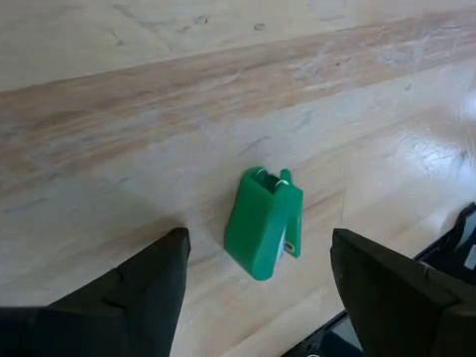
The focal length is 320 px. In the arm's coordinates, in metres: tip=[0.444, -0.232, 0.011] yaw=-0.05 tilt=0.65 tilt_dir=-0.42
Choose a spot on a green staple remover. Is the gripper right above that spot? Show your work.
Green staple remover: at (264, 223)
Where the gripper would land: (256, 238)
Error right in the image ≈ 0.002 m
Error up in the image ≈ 0.006 m
Image right, in the arm's axes = (cos(yaw), sin(yaw)) = (cos(-0.05), sin(-0.05)) = (0.999, -0.050)
Image up, in the arm's axes = (-sin(yaw), cos(yaw)) = (0.050, 0.999)
Move = error right × image right + error up × image up = 0.002 × (0.999, -0.050) + 0.006 × (0.050, 0.999) = (0.002, 0.006) m
Target = tip + move = (0.444, -0.232) + (0.002, 0.006) = (0.446, -0.226) m
Distance to move = √(0.002² + 0.006²) = 0.006 m
Lined up (within 0.02 m)? 0.006 < 0.02, so yes
